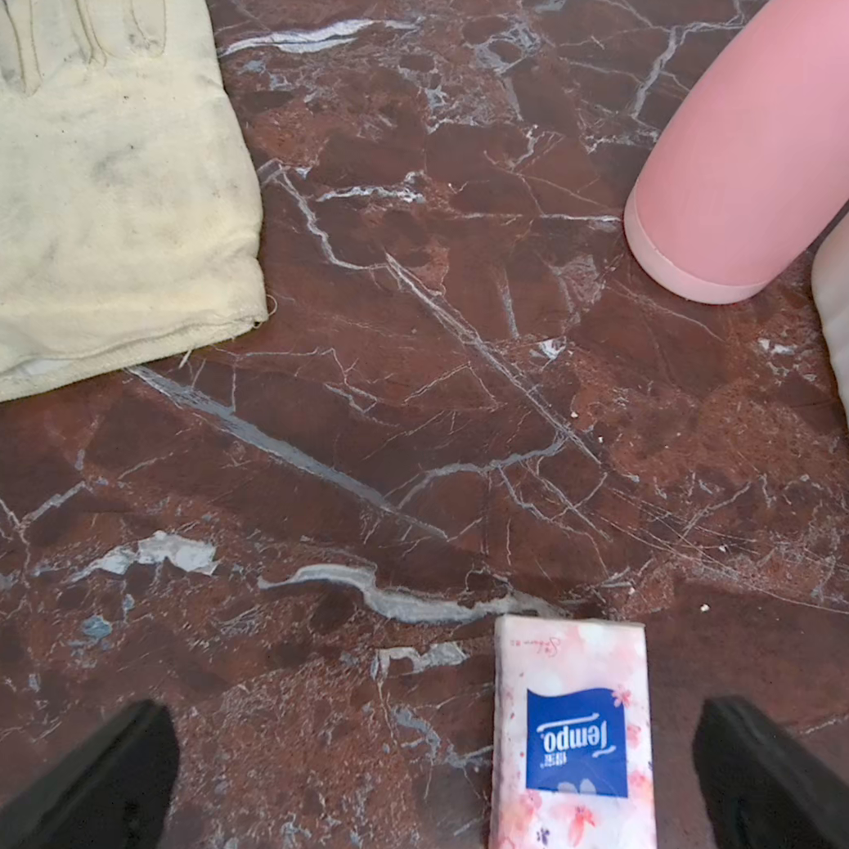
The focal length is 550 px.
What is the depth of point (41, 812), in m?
0.07
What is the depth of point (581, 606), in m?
0.22
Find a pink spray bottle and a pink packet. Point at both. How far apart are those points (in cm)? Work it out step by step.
Pink spray bottle: at (783, 126), depth ≈ 19.8 cm
Pink packet: at (570, 756), depth ≈ 17.8 cm
Offset in the image plane ≈ 21.7 cm
Depth offset = 19.8 - 17.8 = 2.0 cm
Distance = √(offset in the image plane² + depth offset²) = √(21.7² + 2.0²) = 21.8 cm
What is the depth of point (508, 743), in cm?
18.3
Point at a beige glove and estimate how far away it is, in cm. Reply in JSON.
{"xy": [106, 201], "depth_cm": 26.5}
